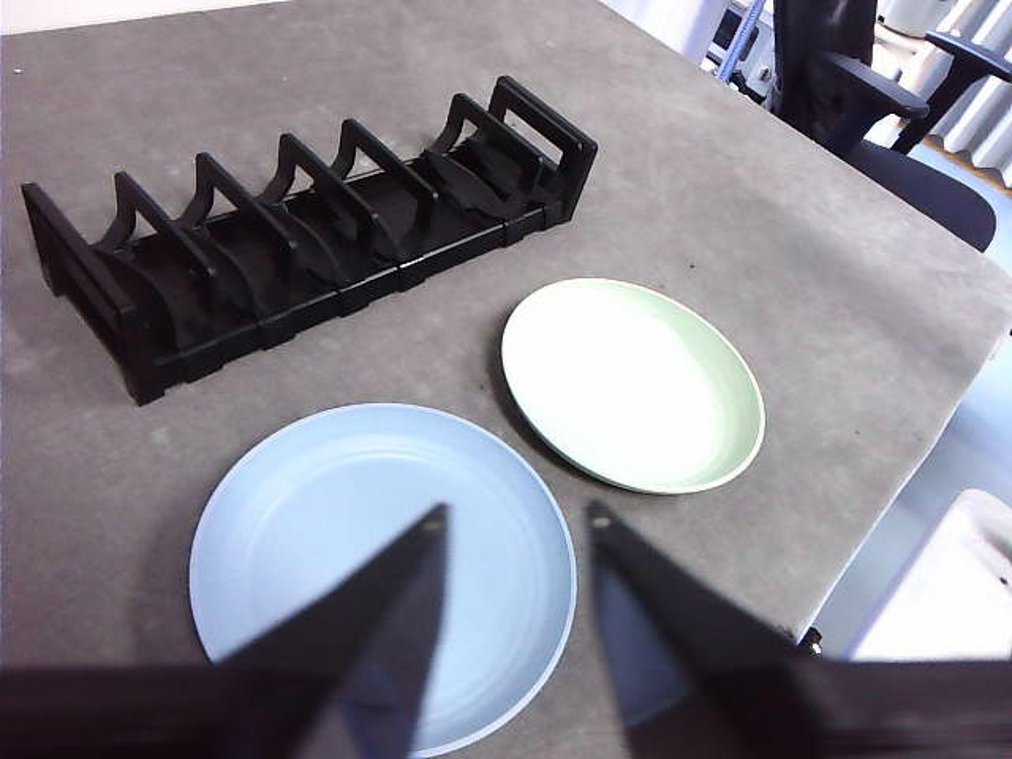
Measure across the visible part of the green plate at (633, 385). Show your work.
Physical size ≈ 20.1 cm
Edges: (513, 309), (749, 466)
Apparent size = √((749 - 513)² + (466 - 309)²) = 283 px
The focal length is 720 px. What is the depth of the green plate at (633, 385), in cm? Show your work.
Distance from the camera = focal length × physical size / apparent size = 720 × 20.1 / 283 = 51.1 cm
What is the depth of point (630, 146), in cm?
78.9
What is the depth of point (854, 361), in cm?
63.7
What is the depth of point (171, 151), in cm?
58.1
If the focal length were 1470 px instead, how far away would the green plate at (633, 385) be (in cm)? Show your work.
Distance from the camera = focal length × physical size / apparent size = 1470 × 20.1 / 283 = 104.4 cm
